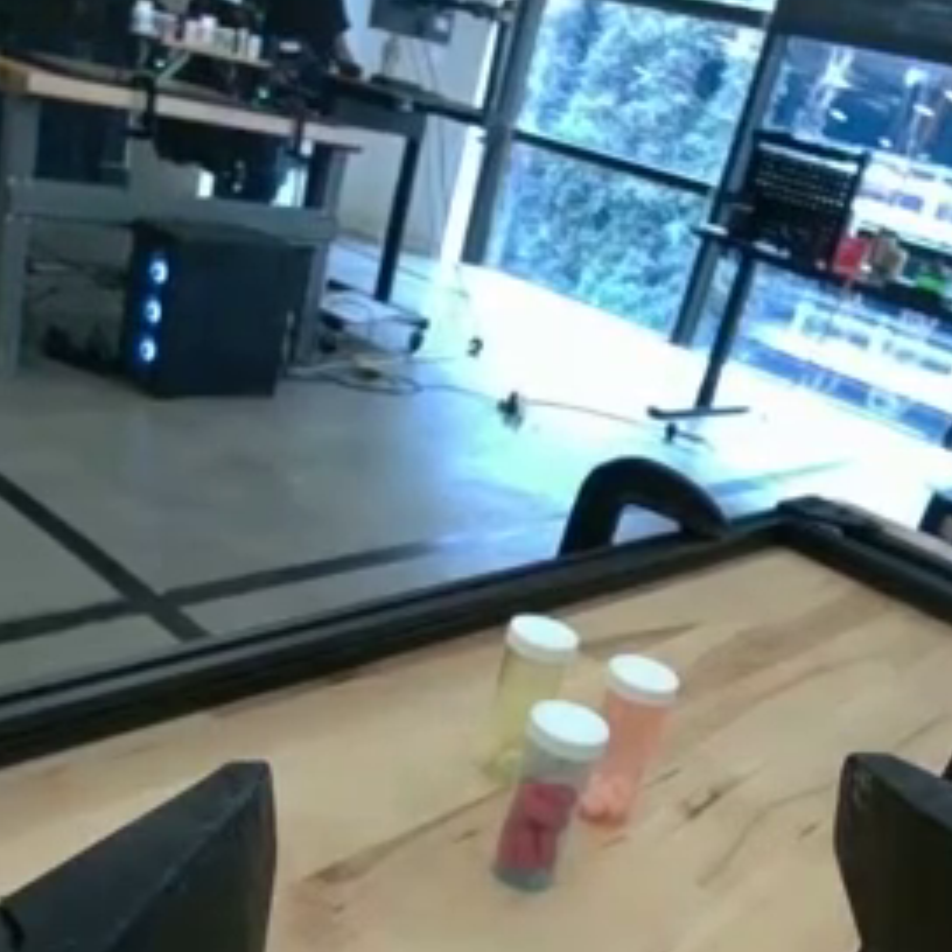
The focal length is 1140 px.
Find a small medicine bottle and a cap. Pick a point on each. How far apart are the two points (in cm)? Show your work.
Small medicine bottle: at (638, 677), depth ≈ 42.2 cm
Cap: at (568, 729), depth ≈ 36.6 cm
Difference across the image ≈ 3.5 cm
Depth difference = 42.2 - 36.6 = 5.6 cm
Distance = √(difference across the image² + depth difference²) = √(3.5² + 5.6²) = 6.6 cm
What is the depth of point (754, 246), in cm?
346.8
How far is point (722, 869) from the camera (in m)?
0.422
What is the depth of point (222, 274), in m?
3.132
